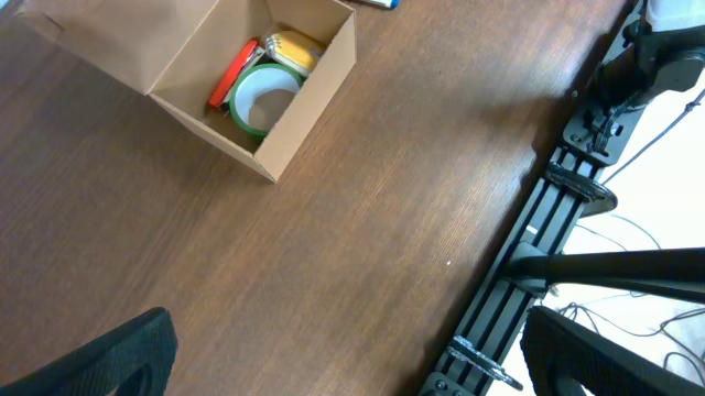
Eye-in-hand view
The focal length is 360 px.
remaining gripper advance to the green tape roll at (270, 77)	37.5 cm
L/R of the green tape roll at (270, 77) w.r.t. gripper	left
